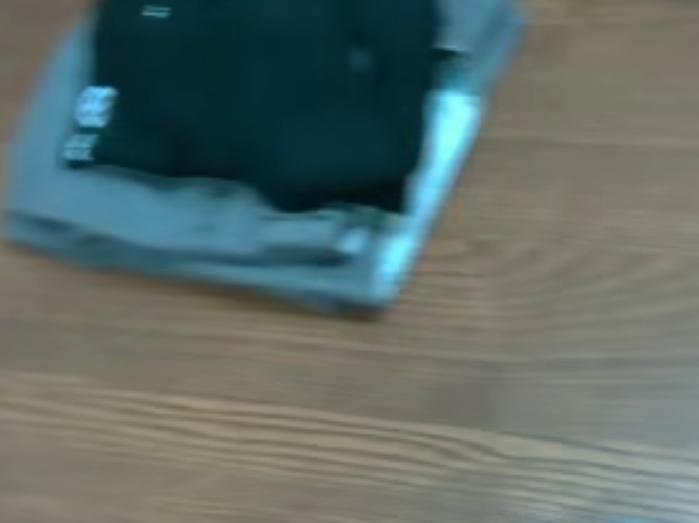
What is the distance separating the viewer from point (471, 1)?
1.813 ft

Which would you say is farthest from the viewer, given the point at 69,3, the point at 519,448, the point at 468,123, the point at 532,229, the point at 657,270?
the point at 69,3

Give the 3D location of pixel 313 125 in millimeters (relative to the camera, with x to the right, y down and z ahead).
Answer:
(-17, -71, 449)

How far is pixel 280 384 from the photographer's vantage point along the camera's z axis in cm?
45.1

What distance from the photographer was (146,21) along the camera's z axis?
0.499 metres

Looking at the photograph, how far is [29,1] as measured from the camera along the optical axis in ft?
2.441

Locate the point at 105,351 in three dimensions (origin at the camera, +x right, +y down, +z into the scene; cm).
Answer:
(-13.5, 5.2, 49.1)

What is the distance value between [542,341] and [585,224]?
0.284 feet

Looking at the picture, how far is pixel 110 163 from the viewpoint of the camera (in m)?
0.505

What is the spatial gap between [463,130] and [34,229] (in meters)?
0.268

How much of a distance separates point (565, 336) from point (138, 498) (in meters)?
0.234

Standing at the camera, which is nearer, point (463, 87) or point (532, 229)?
point (532, 229)

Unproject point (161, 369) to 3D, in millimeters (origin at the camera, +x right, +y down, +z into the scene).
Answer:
(-101, 60, 474)

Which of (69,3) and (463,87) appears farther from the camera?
(69,3)

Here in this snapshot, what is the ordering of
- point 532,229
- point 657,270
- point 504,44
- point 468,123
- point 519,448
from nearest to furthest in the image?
point 519,448 → point 657,270 → point 532,229 → point 468,123 → point 504,44

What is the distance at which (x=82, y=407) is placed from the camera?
46.9 cm

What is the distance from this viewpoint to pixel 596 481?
14.83 inches

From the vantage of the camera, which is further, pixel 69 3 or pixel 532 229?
pixel 69 3

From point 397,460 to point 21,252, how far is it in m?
0.289

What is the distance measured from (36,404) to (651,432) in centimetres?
32.9

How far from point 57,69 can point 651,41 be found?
392mm

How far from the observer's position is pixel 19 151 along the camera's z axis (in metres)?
0.550

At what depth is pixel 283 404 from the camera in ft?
1.451
